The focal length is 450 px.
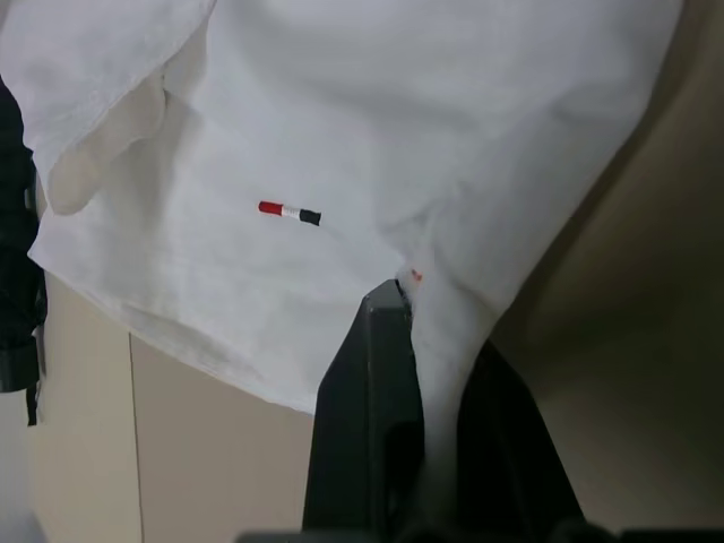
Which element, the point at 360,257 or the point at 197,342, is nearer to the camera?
the point at 360,257

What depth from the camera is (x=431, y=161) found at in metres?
0.10

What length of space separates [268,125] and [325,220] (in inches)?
1.42

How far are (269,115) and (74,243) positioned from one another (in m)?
0.13

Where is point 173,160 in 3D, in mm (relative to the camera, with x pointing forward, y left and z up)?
(168, 70, 43)

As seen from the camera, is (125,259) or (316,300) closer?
(316,300)

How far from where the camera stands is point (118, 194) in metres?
0.18

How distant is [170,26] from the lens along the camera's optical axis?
5.98 inches

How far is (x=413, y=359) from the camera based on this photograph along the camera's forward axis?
0.06 m

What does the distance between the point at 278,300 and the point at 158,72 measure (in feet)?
0.30

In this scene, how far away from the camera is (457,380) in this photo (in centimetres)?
6.2

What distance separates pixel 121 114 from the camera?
0.527ft

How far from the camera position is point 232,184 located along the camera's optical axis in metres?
0.15

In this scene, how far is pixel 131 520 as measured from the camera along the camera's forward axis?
10.39 inches

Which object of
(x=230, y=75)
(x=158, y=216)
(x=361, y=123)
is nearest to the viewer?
(x=361, y=123)

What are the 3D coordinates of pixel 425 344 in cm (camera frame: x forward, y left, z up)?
(6.4, -0.9, -1.0)

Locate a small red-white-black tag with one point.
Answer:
(291,210)
